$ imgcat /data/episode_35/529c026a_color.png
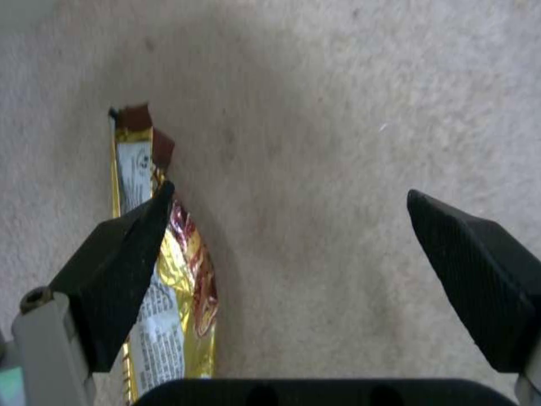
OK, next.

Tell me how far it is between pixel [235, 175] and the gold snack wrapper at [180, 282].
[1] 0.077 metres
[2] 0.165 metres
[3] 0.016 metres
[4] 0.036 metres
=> 1
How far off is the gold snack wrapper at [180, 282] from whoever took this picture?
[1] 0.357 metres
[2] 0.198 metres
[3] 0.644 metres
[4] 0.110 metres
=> 2
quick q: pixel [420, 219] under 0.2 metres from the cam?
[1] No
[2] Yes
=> 2
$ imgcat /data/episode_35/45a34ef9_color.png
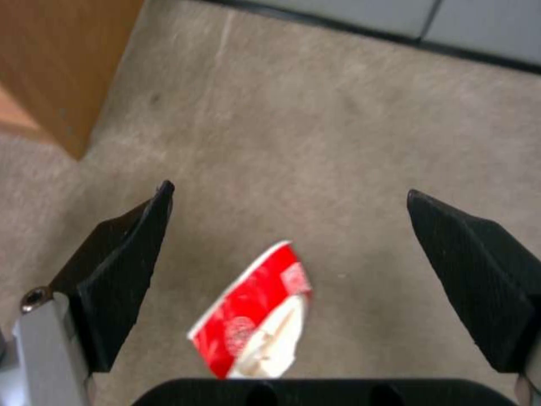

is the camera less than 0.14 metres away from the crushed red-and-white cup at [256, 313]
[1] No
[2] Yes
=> 1
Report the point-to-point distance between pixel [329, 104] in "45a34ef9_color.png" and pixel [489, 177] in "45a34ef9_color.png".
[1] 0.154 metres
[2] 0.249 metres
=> 2
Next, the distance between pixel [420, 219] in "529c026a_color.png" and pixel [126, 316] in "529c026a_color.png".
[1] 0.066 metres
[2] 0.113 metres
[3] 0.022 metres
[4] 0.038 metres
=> 2
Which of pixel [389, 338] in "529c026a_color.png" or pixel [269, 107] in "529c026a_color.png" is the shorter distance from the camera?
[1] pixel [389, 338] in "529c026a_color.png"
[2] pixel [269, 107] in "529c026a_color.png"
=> 1
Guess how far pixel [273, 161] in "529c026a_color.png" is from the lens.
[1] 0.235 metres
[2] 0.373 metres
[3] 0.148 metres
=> 1
